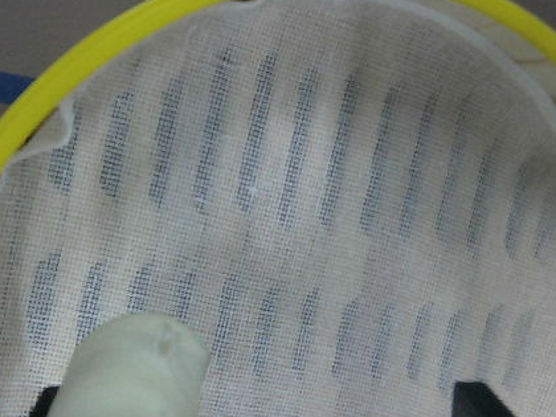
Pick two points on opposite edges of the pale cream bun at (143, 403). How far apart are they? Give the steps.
Real size ≈ 3.2 cm
Endpoints: (52, 403), (200, 403)
Apparent size = 200 - 52 = 148 px
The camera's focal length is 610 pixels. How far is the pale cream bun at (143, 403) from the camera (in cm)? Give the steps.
Distance = focal length * real size / apparent size = 610 * 3.2 / 148 = 13.2 cm
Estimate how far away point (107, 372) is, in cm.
12.8
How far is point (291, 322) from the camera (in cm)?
20.6
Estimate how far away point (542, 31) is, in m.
0.174
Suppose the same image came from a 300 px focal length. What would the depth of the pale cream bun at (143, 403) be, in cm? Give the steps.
Distance = focal length * real size / apparent size = 300 * 3.2 / 148 = 6.5 cm
